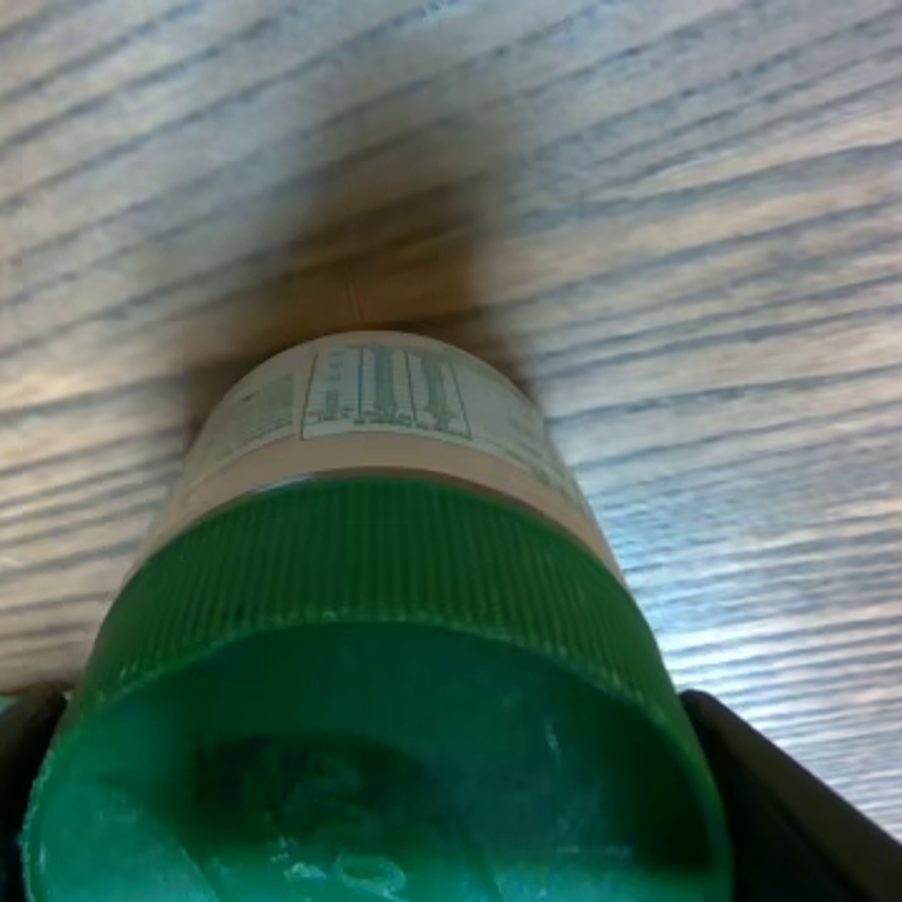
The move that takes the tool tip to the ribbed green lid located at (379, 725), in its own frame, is 0.4 cm right, 2.3 cm up and 2.1 cm back.
